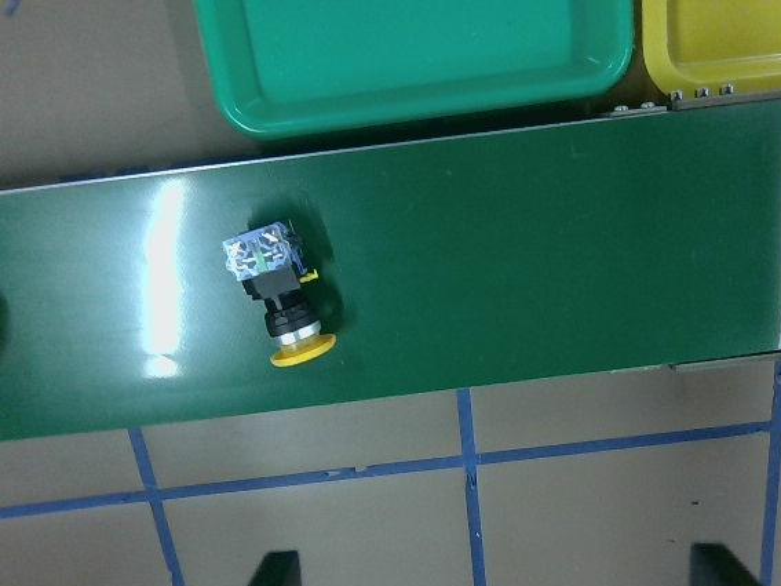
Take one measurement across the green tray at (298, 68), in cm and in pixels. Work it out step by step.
Real size ≈ 24.7 cm
Opposite edges: (210, 69), (624, 69)
Apparent size = 624 - 210 = 414 px
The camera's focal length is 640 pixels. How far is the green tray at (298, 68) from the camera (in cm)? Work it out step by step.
Distance = focal length * real size / apparent size = 640 * 24.7 / 414 = 38.2 cm
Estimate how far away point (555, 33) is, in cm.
39.9
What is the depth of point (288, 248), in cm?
36.0
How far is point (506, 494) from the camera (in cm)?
50.5
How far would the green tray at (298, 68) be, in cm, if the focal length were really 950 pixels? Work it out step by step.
Distance = focal length * real size / apparent size = 950 * 24.7 / 414 = 56.7 cm
